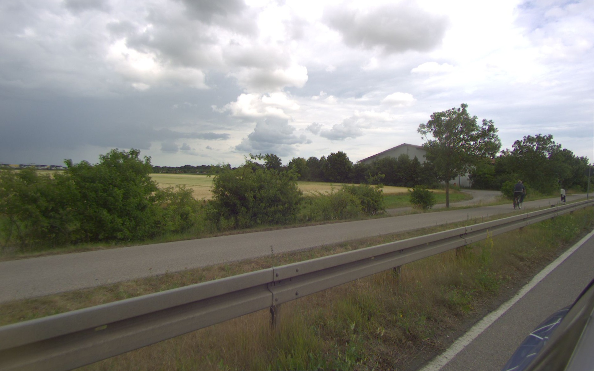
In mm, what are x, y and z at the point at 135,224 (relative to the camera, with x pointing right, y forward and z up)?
(-4142, 8096, -1087)

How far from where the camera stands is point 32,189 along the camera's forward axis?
6.96 metres

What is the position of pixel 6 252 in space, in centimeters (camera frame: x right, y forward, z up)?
(-560, 601, -133)

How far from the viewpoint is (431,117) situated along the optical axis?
21063 millimetres

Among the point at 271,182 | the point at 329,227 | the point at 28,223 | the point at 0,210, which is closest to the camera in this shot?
the point at 0,210

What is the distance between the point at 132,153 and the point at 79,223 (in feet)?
7.92

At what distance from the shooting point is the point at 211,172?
36.3ft

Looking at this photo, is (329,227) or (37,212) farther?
(329,227)

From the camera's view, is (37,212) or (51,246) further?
(51,246)

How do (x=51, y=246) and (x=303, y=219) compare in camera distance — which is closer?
(x=51, y=246)

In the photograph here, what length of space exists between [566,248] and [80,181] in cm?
1166

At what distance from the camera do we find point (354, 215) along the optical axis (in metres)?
14.4

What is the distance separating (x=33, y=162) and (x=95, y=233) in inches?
92.1

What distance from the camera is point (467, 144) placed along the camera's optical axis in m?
19.4

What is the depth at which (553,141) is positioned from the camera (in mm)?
43054

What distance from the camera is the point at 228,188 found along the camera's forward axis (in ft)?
34.5

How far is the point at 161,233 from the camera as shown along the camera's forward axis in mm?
8378

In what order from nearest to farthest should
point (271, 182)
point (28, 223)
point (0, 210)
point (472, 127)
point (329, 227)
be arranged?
point (0, 210) < point (28, 223) < point (329, 227) < point (271, 182) < point (472, 127)

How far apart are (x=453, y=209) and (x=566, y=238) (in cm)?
1018

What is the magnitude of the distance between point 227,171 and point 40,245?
551 cm

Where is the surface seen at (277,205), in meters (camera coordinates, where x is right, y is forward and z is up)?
(-0.62, 11.85, -0.87)

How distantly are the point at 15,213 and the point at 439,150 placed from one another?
20.4m

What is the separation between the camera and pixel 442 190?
153 feet
